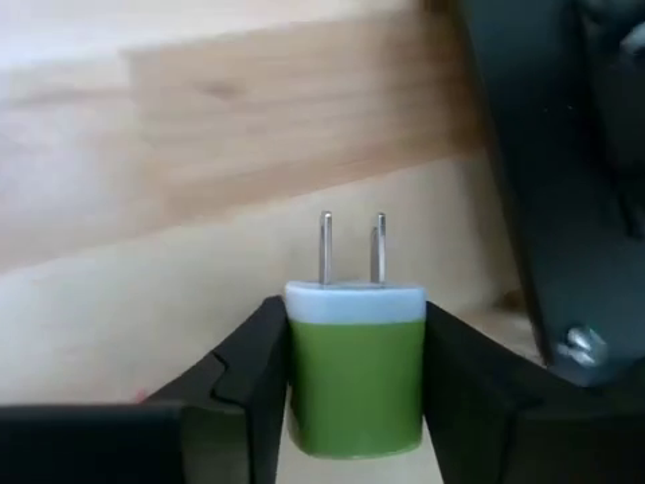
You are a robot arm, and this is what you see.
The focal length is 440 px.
The range from the camera to the prongs seen at [327, 250] is 12.1 centimetres.
The segment joining the green plug adapter seen at [356, 377] and the prongs seen at [327, 250] has a length of 4.2 centimetres.
In this image, the depth of the green plug adapter seen at [356, 377] is roughly 8.7 centimetres.
The segment joining the surface at [389, 50] and the surface at [280, 148] has a length of 4.6 centimetres.
Of the surface at [389, 50] and the surface at [152, 135], the shallower in depth is the surface at [152, 135].
In the comparison between the surface at [282, 360] and the surface at [307, 71], the closer to the camera is the surface at [282, 360].
The surface at [47, 253] lies at roughly 10.0 centimetres from the camera.
